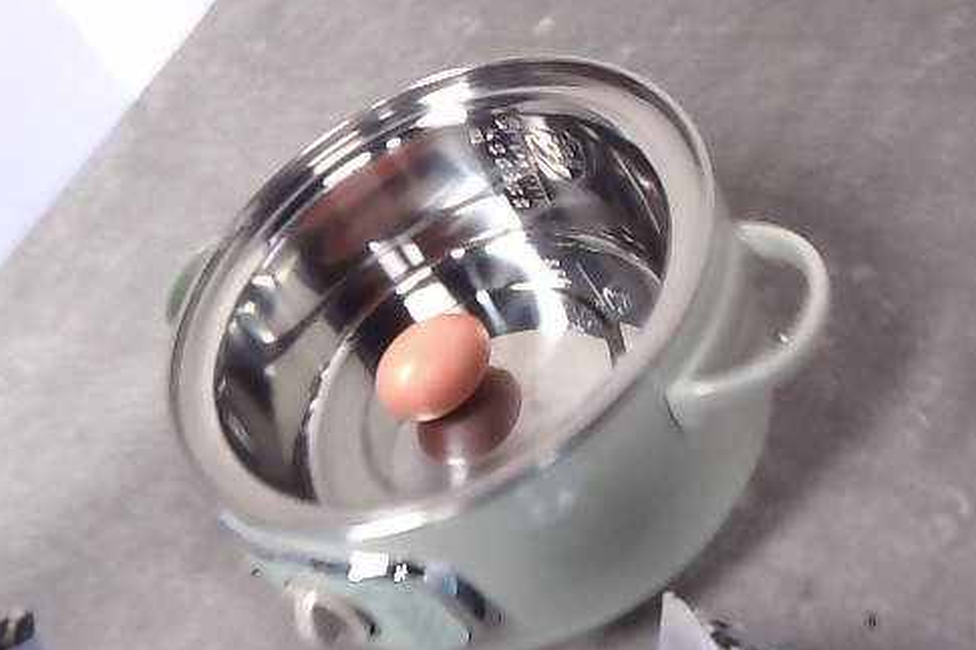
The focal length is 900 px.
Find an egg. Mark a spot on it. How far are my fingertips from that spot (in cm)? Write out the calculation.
Where the fingertips would meet: at (361, 637), depth ≈ 13.4 cm
Egg: at (433, 365), depth ≈ 40.4 cm
Ahead = object depth − fingertip depth = 40.4 − 13.4 = 27.0 cm
Right of the fingertips ≈ 3.2 cm
Down from the fingertips ≈ -6.9 cm
Distance = √(ahead² + right² + down²) = √(27.0² + 3.2² + (-6.9)²) = 28.1 cm
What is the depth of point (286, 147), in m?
0.71
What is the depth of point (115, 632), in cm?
53.0
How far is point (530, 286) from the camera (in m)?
0.46
